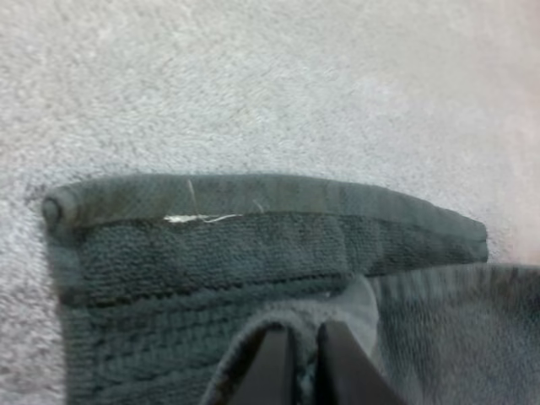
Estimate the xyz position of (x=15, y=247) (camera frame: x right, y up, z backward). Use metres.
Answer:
(-0.069, -0.009, -0.134)

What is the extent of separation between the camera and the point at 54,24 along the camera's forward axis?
0.15 metres

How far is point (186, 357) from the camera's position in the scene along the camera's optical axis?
110 mm

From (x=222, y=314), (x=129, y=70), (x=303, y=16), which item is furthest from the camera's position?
(x=303, y=16)

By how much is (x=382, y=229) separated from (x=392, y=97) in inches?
6.01

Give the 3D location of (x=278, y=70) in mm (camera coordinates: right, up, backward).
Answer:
(-1, 62, -225)

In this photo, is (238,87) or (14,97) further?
(238,87)

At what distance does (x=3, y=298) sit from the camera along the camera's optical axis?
130 millimetres

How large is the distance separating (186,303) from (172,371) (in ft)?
0.05

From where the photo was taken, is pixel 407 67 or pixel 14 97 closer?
pixel 14 97

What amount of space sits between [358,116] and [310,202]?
134 millimetres

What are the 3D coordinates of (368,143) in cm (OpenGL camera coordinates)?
(4.5, 3.5, -26.6)

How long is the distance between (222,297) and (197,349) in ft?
0.04

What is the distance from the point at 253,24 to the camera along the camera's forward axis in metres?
0.22

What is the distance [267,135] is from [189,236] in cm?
10.3

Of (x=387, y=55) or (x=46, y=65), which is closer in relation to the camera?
(x=46, y=65)

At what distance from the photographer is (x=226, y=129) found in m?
0.20

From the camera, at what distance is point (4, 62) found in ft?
0.46

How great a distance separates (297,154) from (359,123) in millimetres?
56

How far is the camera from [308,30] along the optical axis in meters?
0.25

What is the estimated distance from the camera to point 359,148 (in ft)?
0.85

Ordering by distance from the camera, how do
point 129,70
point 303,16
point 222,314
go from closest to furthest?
point 222,314, point 129,70, point 303,16

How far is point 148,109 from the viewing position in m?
0.17
